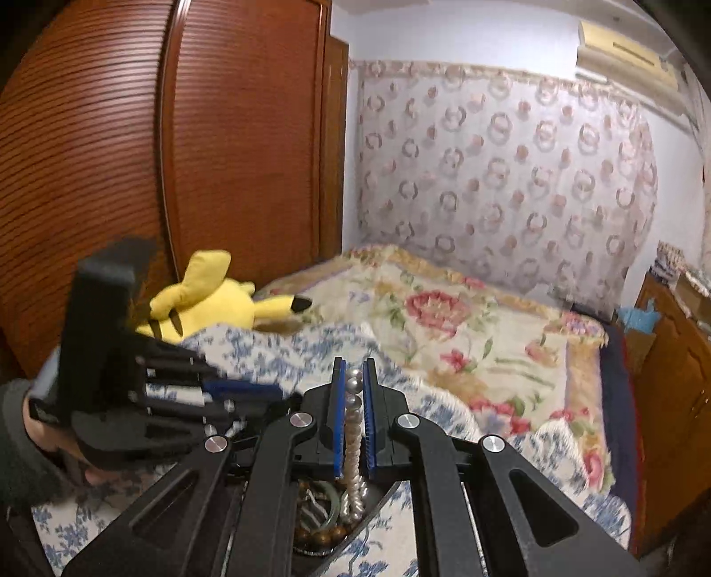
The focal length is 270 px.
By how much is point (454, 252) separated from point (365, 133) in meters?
1.166

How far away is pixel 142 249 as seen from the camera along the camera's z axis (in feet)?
0.337

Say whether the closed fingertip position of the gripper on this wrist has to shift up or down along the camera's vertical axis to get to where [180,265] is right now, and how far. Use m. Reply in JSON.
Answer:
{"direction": "up", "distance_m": 0.150}

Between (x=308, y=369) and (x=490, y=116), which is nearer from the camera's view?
(x=308, y=369)

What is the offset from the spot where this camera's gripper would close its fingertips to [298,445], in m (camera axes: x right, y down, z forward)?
(-0.017, 0.006, -0.058)

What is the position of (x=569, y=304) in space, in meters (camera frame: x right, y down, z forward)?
(1.533, 0.036, 1.508)

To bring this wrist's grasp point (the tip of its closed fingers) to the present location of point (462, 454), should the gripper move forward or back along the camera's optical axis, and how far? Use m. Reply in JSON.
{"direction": "back", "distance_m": 0.065}

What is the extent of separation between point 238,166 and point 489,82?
1681 mm

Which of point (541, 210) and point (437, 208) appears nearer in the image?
point (541, 210)

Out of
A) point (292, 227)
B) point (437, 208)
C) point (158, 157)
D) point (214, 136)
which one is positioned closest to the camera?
point (158, 157)

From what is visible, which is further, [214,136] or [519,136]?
[519,136]

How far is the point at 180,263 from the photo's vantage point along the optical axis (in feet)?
2.502

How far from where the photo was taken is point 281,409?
0.592ft

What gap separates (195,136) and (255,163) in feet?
0.914

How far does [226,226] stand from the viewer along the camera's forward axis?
881 millimetres

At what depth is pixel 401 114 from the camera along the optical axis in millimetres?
1662

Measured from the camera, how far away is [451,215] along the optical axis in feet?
5.916

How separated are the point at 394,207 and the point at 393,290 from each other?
1130 millimetres

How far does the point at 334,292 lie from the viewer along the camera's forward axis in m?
1.033

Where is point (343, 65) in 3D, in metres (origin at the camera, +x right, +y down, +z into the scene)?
(-0.077, -1.749, 1.491)

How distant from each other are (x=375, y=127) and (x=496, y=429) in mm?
2091

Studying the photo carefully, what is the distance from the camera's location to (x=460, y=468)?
0.063 m

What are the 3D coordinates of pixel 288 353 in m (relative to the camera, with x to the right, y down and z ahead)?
(-0.097, 0.079, 0.394)

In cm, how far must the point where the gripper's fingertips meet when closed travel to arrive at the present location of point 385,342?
70.7

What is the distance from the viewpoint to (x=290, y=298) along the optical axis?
72.6 centimetres

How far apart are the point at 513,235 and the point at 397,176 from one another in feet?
3.129

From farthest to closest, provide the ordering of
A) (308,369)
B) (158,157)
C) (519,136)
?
(519,136) > (158,157) > (308,369)
